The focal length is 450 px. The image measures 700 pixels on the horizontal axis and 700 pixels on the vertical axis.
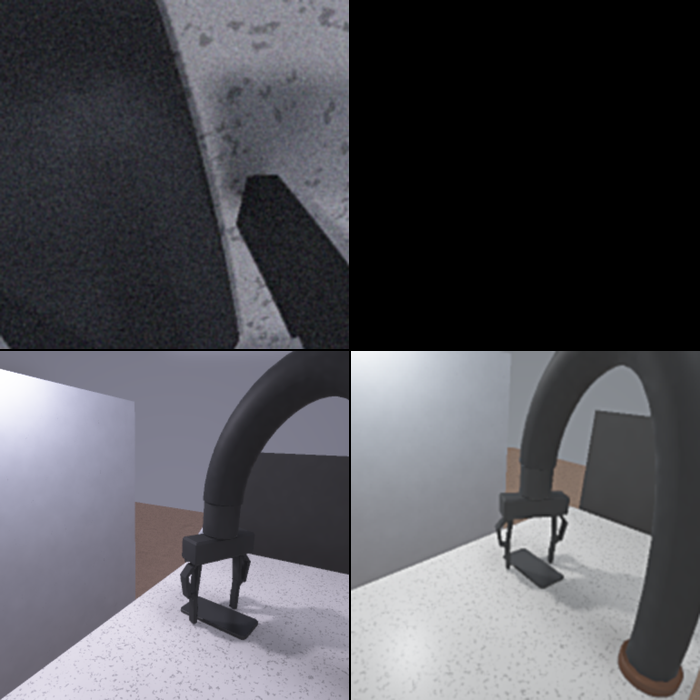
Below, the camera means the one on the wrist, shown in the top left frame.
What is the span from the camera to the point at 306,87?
0.368 ft

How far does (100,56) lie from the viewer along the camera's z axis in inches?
3.43

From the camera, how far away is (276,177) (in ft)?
0.381

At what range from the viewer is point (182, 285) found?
4.94 inches

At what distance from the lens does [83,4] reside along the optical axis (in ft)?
0.266
